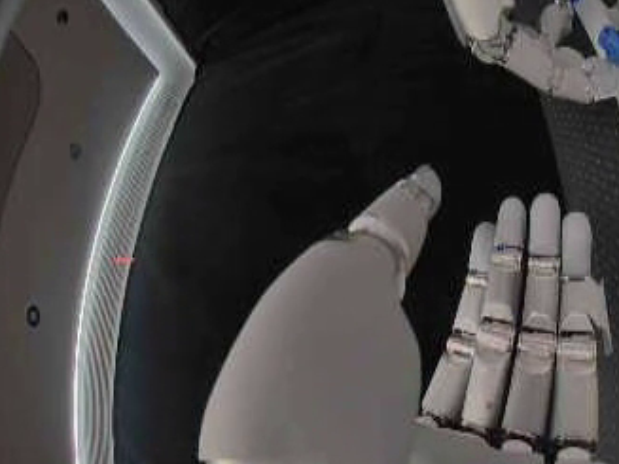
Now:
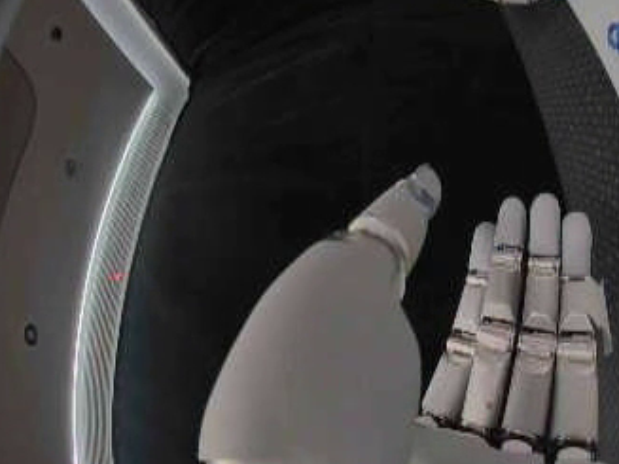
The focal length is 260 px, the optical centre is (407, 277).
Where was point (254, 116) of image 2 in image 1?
[259, 103]
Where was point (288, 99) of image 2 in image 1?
[294, 87]
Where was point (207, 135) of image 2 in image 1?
[211, 121]
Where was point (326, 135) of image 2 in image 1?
[331, 125]
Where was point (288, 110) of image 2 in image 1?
[293, 99]
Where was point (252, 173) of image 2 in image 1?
[256, 160]
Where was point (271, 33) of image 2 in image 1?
[278, 20]
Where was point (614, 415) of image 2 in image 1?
[604, 417]
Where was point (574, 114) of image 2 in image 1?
[577, 121]
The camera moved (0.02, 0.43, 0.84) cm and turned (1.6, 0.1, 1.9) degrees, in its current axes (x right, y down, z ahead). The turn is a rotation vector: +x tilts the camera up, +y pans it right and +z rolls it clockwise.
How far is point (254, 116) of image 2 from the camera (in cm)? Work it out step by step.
Same point in image 1: (259, 103)
Lens distortion: too large to triangulate
Estimated depth ≈ 105.1 cm
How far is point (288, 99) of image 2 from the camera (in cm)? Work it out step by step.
Same point in image 1: (294, 87)
Lens distortion: too large to triangulate
Estimated depth ≈ 102.4 cm
